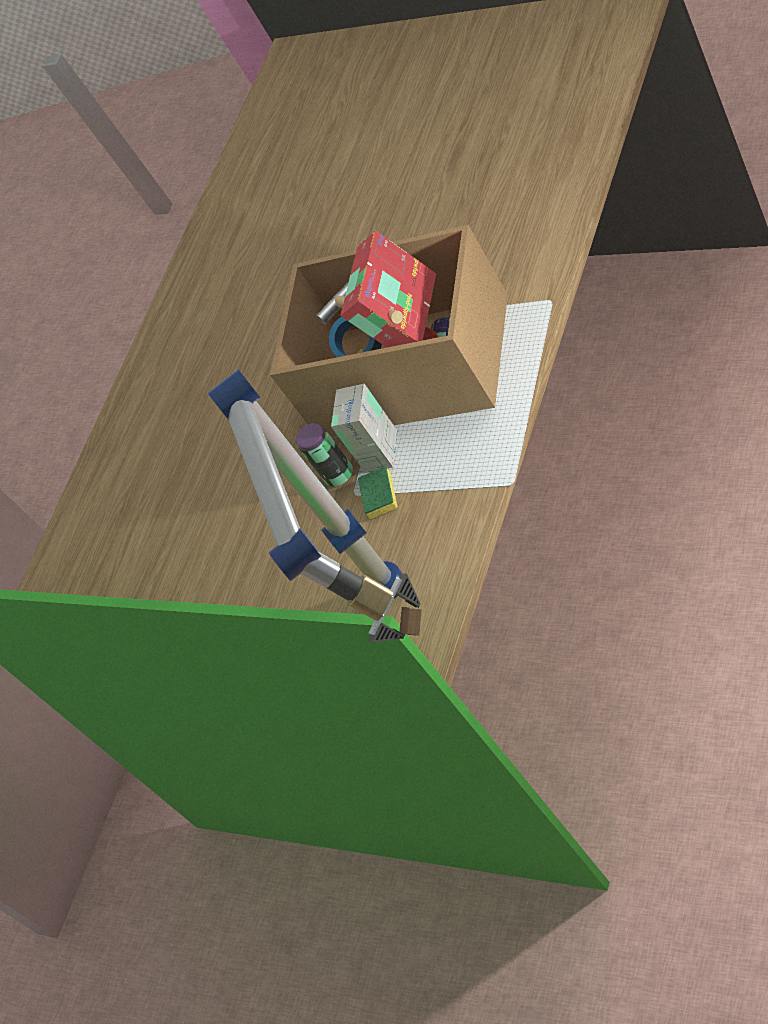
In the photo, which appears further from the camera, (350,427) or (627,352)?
(627,352)

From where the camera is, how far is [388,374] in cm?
332.6

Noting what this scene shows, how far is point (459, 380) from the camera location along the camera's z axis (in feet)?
10.872

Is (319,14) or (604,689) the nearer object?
(604,689)

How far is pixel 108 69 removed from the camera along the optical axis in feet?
20.857

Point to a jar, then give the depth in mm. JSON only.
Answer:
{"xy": [324, 454], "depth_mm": 3356}

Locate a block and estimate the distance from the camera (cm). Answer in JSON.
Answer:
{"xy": [410, 621], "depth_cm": 271.1}

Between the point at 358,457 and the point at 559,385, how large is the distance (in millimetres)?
1349

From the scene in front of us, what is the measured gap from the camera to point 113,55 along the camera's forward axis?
629.7cm

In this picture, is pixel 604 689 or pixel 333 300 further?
pixel 604 689

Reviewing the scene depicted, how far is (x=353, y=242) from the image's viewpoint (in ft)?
12.631

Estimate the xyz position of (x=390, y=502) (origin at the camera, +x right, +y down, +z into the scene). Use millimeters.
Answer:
(13, -19, 3314)

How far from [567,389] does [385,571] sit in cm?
155.0

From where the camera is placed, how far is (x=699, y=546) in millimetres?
4107

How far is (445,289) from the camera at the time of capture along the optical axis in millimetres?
3529

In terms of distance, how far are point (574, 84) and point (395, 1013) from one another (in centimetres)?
213.4

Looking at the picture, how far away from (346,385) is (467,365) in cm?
26.0

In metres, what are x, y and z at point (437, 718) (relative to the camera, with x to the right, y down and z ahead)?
(0.100, 0.386, 3.142)

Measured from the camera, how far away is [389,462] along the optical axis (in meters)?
3.385
